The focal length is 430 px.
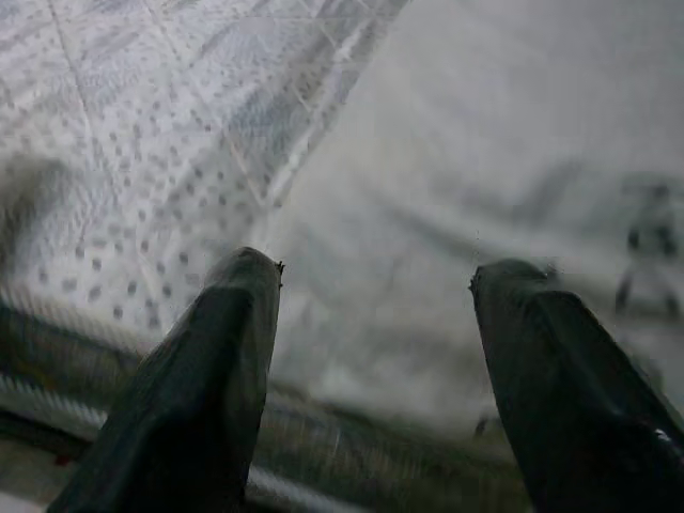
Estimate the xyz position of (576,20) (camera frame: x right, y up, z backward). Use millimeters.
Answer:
(142, 139, -263)

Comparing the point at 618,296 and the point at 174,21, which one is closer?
the point at 618,296

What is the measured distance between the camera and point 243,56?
48.8cm

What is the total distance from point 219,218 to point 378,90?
15.2 cm

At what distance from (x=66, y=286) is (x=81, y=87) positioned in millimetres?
222

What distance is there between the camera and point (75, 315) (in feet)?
0.876

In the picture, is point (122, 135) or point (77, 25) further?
point (77, 25)

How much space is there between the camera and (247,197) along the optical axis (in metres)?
0.355

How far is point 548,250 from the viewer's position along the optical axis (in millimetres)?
184

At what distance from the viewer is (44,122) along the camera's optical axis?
14.28 inches

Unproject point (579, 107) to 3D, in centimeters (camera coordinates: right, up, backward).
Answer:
(11.6, 7.0, -21.1)

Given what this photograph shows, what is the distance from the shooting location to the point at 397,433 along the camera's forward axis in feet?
0.764

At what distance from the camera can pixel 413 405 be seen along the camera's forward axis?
0.213 metres

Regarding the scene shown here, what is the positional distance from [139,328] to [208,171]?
0.149m

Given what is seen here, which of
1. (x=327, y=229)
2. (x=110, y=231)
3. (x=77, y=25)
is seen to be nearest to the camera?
(x=327, y=229)

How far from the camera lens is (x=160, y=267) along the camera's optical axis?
297 mm

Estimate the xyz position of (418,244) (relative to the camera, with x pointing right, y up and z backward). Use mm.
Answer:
(36, 3, -203)

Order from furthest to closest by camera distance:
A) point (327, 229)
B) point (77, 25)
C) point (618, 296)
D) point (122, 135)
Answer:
point (77, 25) → point (122, 135) → point (327, 229) → point (618, 296)

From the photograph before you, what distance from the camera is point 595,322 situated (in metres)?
0.071

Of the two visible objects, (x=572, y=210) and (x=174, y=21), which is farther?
(x=174, y=21)

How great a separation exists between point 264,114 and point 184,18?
198 mm

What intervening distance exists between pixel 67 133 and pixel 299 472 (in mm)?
322

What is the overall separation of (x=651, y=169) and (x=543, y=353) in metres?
0.158
